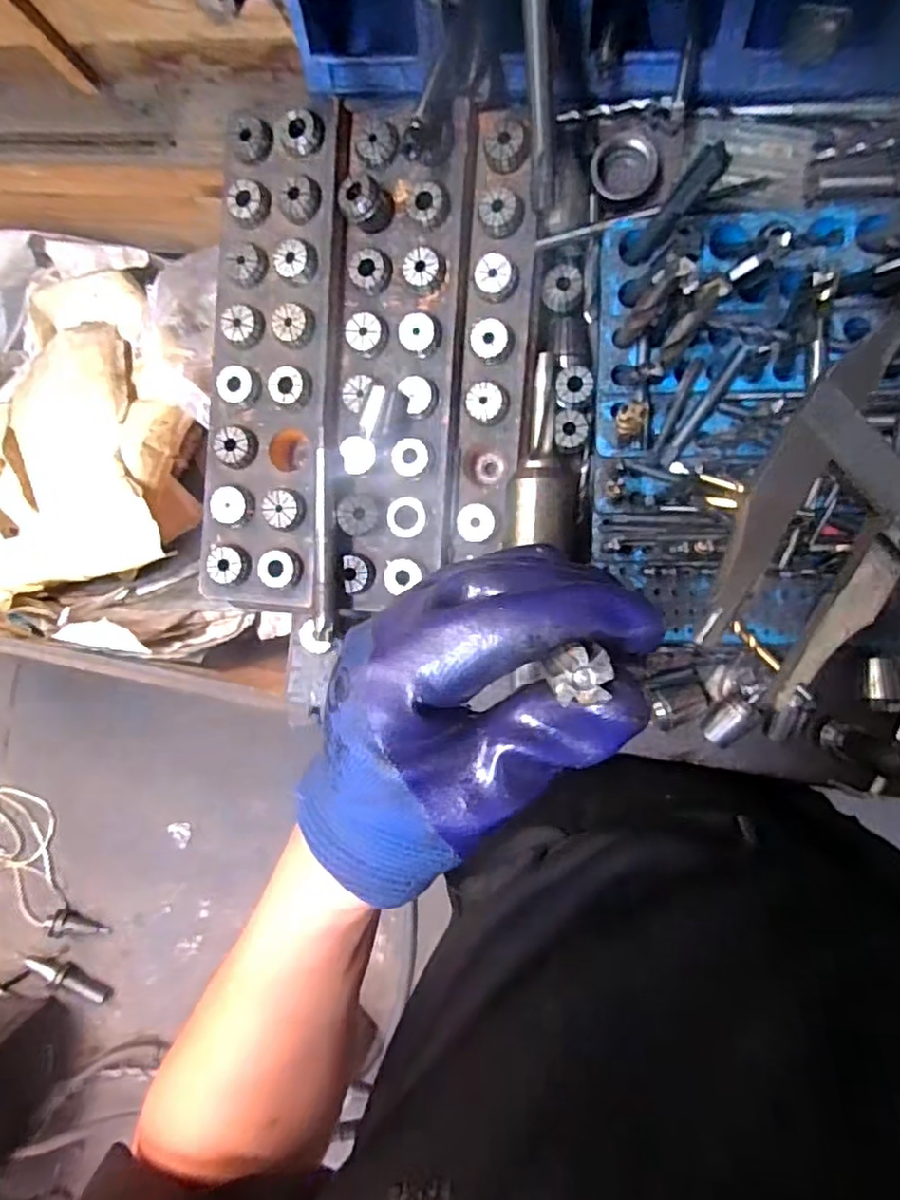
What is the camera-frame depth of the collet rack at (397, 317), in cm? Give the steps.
Opposite edges: (358, 106), (329, 624)
Physical size parallel to the image plane ≈ 39.2 cm
Apparent size = √((358 - 329)² + (624 - 106)²) = 519 px
Focal length ≈ 640 px
Depth = focal length × physical size / apparent size = 640 × 39.2 / 519 = 48.3 cm
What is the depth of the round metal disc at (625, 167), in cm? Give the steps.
Opposite edges: (626, 130), (626, 204)
Physical size parallel to the image plane ≈ 5.6 cm
Apparent size = 204 - 130 = 74 px
Depth = focal length × physical size / apparent size = 640 × 5.6 / 74 = 48.4 cm
